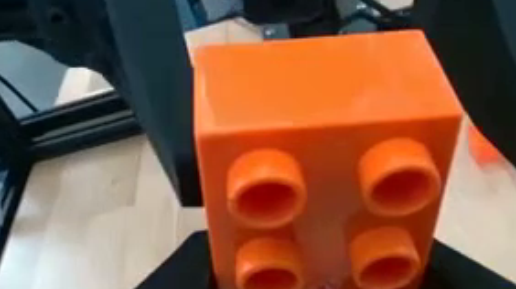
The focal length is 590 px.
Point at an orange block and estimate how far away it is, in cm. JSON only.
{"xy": [326, 110], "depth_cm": 7.2}
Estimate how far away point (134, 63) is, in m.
0.098
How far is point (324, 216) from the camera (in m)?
0.079
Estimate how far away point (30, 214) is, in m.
0.604
